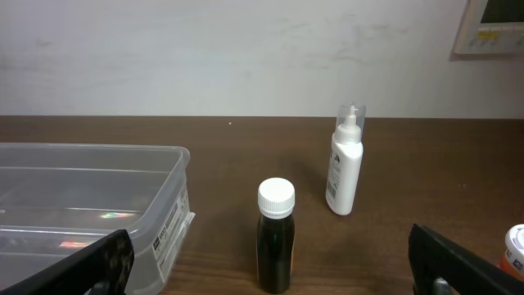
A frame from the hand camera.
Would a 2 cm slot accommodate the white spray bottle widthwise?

No

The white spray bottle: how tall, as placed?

Approximately 13.2 cm

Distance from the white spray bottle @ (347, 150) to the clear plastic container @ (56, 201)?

Approximately 38.6 cm

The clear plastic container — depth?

Approximately 35.8 cm

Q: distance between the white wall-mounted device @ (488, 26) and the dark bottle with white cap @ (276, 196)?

Approximately 56.2 cm

